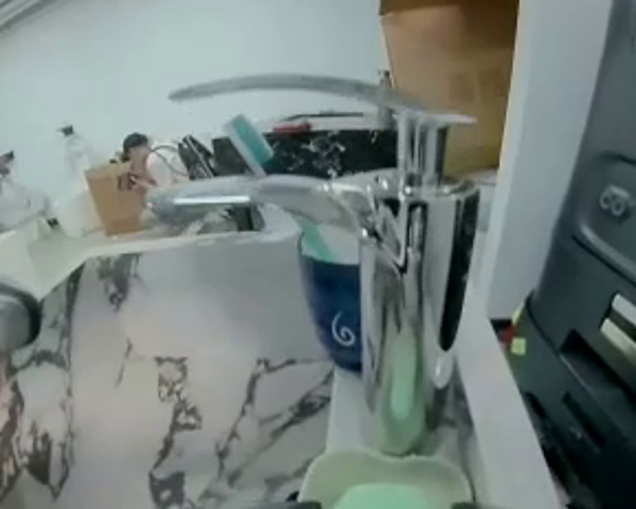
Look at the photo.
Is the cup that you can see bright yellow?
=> No, the cup is dark blue.
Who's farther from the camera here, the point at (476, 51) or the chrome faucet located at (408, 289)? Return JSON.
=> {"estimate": "point at (476, 51)"}
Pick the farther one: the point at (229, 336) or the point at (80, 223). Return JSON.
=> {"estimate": "point at (80, 223)"}
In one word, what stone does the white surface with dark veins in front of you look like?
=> Marble
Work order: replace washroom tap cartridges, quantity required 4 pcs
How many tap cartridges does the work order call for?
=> The work order calls for 4 pcs.
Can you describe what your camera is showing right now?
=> A shiny chrome faucet stands in front of a dark blue cup holding a toothbrush, with a pale green soap dish in the foreground and a cardboard box behind.
